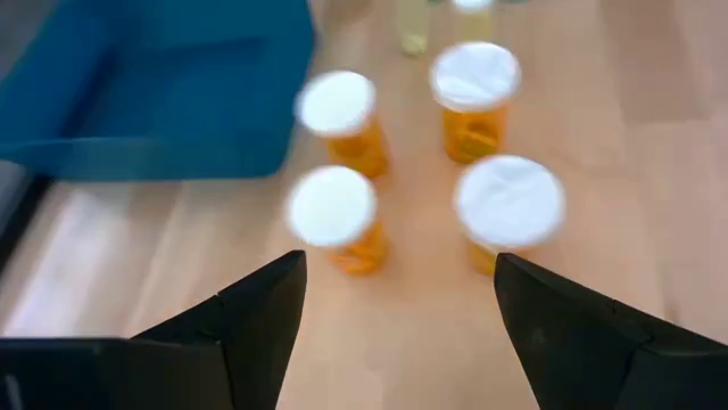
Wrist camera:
Prompt: If the white cap near column 509, row 198 is the target, is a rightward correction in the camera view the wrong move?
Response: No

Prompt: Which side of centre would the white cap near column 509, row 198 appear on in a copy of this photo wrongly mirrored left-to-right twice, left or right?
Response: Right

Prompt: If you slide a sheet of paper down over the printed photo from its top edge, which of the white cap near column 509, row 198 or the small pale bottle near column 411, row 17 gets hidden first?
Response: The small pale bottle

